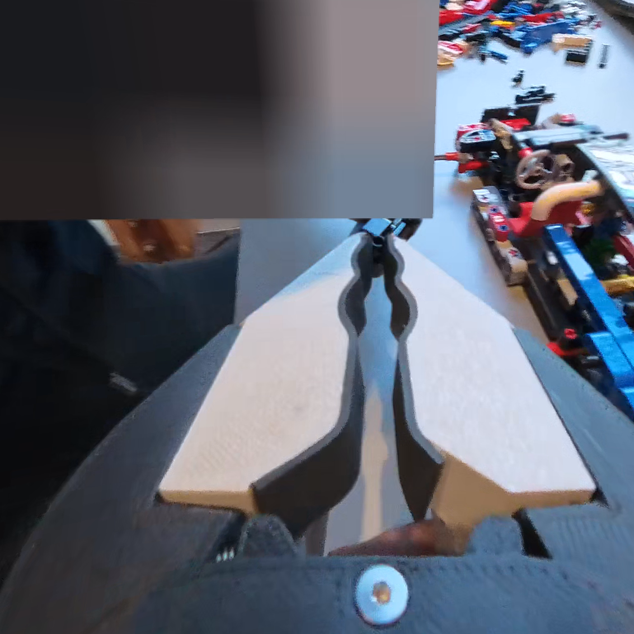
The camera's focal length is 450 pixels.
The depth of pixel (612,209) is 19.4 cm.
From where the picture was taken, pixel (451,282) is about 10.7 cm away.
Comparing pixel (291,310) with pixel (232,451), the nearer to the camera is pixel (232,451).
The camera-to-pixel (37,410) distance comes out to 22.7 cm.
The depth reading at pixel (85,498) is 7.0 cm.
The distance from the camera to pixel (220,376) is 8.8 cm.
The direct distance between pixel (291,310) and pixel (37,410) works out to 17.6 cm.
